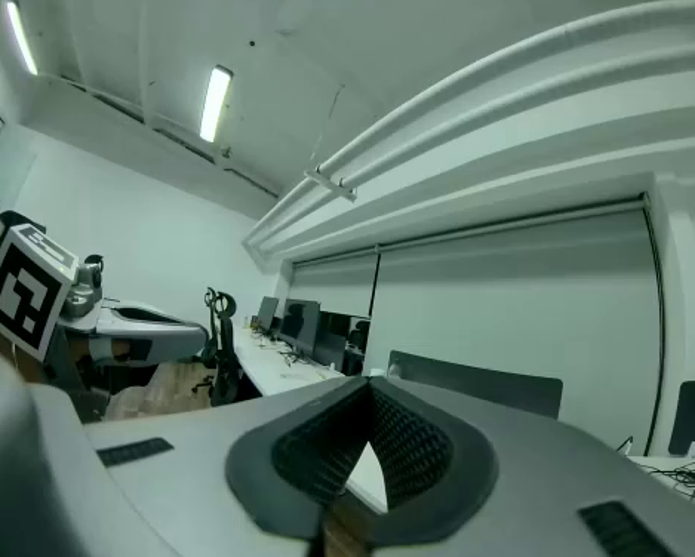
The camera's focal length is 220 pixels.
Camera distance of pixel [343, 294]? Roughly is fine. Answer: 2.2 m
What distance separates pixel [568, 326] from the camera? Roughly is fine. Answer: 0.7 m
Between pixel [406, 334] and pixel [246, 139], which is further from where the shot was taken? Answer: pixel [246, 139]
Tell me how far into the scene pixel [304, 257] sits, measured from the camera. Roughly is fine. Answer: 2.9 m
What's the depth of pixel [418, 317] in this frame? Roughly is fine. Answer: 1.4 m
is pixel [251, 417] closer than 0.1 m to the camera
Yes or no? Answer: yes
